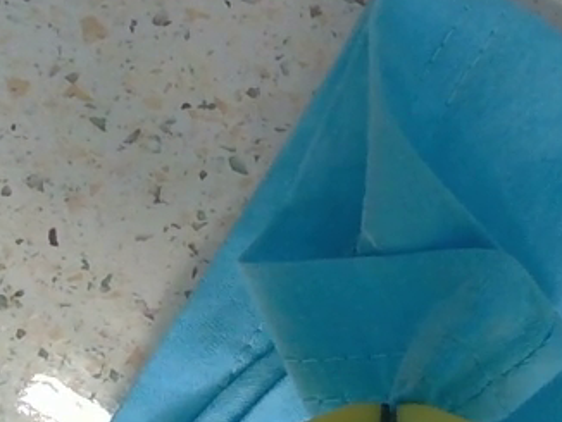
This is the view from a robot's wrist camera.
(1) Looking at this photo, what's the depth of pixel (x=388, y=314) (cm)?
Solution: 11.1 cm
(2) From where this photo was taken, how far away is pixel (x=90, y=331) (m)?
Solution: 0.135 m
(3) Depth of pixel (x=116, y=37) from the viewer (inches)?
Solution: 5.1 in
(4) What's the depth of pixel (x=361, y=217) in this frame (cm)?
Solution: 12.1 cm
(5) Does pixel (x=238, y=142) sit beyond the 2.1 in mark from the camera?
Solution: yes
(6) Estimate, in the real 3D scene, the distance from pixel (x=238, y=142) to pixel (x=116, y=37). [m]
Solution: 0.029 m
